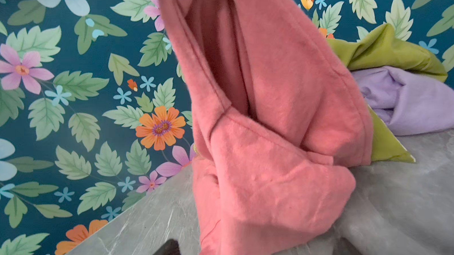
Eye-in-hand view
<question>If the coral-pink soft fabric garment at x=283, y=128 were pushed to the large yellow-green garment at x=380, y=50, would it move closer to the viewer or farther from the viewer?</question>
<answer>Farther.</answer>
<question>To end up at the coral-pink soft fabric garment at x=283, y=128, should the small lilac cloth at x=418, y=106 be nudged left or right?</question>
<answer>Left.</answer>
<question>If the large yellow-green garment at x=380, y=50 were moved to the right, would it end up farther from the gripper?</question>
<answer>Yes.</answer>
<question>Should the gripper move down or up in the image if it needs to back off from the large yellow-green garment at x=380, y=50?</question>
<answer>Down.</answer>
